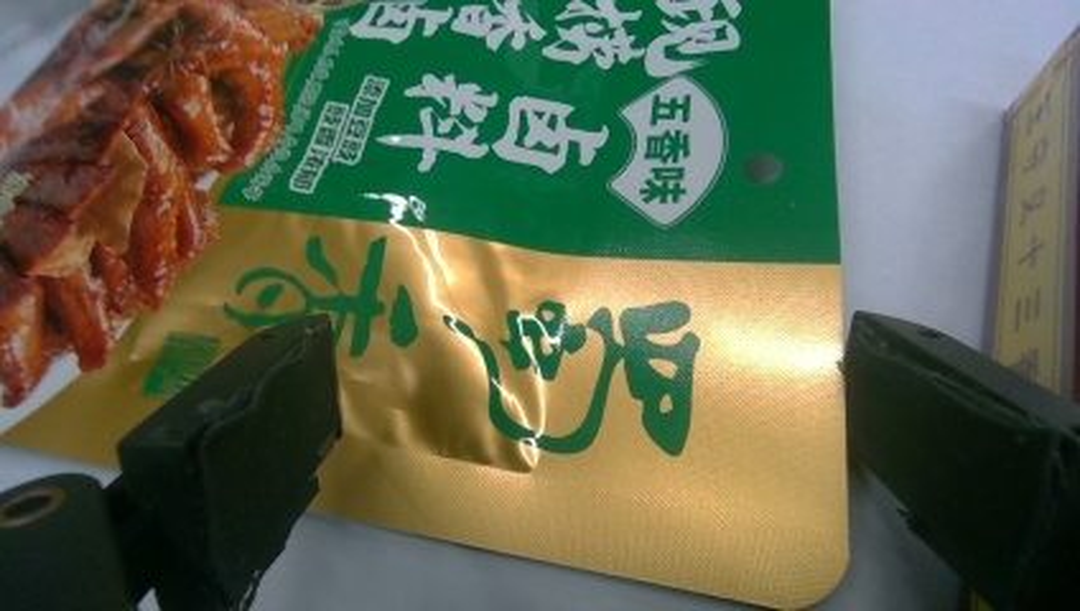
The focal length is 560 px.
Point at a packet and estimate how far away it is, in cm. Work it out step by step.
Location: (536, 192)
Endpoints: (164, 305), (841, 305)
Apparent size = 841 - 164 = 677 px
Real size ~ 13.9 cm
Distance = focal length * real size / apparent size = 560 * 13.9 / 677 = 11.5 cm
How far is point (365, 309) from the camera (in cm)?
11.4
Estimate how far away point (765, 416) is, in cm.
9.6
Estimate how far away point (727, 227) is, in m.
0.113
